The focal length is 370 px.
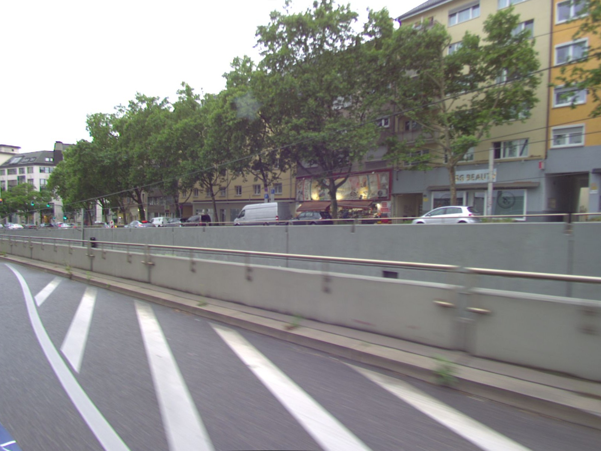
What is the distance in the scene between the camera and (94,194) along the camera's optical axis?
6508cm

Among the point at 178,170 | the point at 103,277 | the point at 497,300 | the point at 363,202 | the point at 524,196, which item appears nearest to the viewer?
the point at 103,277

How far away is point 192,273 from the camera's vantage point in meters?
6.98

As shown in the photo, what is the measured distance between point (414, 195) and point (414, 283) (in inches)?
1082

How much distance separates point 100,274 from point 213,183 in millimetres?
37709

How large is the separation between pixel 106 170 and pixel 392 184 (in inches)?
1725

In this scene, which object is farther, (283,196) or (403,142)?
(283,196)

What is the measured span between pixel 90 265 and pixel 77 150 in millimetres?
48532

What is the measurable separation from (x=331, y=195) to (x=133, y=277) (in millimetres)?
26519

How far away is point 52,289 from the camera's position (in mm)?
8303

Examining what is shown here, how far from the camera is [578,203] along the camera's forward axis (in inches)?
1480

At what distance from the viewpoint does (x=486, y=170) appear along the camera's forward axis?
30.1 metres

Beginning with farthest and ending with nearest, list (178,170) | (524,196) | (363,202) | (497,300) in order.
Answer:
1. (178,170)
2. (363,202)
3. (524,196)
4. (497,300)

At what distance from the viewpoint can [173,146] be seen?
4117 cm

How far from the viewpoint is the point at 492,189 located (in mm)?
29829

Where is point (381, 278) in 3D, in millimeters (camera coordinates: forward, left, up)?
(13796, -2899, -1849)

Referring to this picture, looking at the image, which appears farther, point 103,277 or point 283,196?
point 283,196

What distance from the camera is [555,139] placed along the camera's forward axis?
27.5 m

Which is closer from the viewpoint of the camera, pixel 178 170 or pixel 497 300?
pixel 497 300

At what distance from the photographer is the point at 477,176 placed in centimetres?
3048

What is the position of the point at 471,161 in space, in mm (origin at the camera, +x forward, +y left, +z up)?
(30956, -13641, 4988)

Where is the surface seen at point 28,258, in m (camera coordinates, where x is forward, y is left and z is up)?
(14.78, 11.27, -1.32)

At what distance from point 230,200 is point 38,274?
4242 cm
